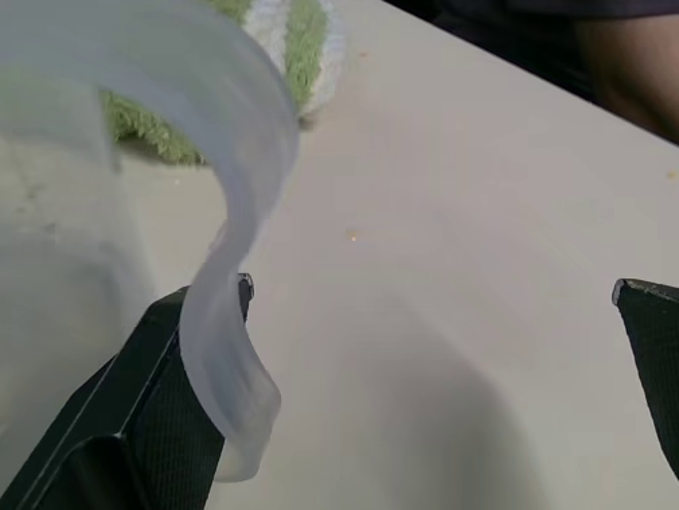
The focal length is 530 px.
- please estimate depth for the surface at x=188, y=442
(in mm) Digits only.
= 72
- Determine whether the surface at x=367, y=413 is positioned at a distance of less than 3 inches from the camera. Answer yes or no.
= no
